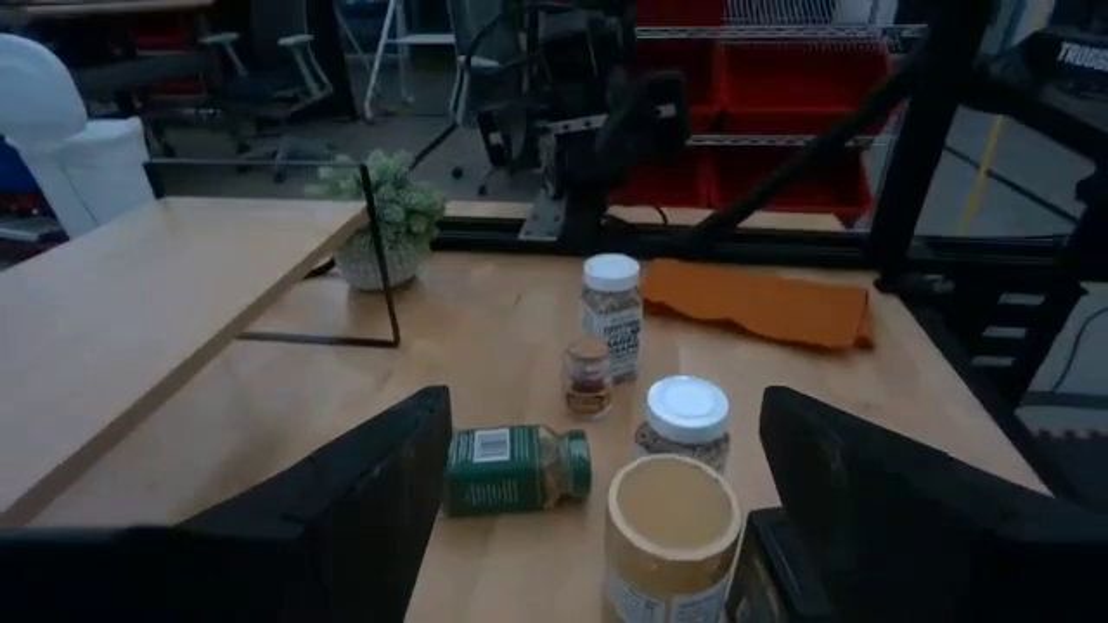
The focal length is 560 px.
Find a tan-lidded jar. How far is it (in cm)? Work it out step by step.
Position in the image: (676, 518)
Edge pixels: (606, 537), (736, 543)
Span in pixels = √((736 - 606)² + (543 - 537)²) = 130 px
True span ≈ 5.3 cm
Distance = focal length · true span / span in pixels = 560 · 5.3 / 130 = 22.8 cm
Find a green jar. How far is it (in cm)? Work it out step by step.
Position in the image: (516, 466)
Edge pixels: (513, 426), (518, 510)
Span in pixels = √((518 - 513)² + (510 - 426)²) = 84 px
True span ≈ 5.5 cm
Distance = focal length · true span / span in pixels = 560 · 5.5 / 84 = 36.7 cm
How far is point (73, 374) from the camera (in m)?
0.270
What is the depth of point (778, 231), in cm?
72.0
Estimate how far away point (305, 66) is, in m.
3.374
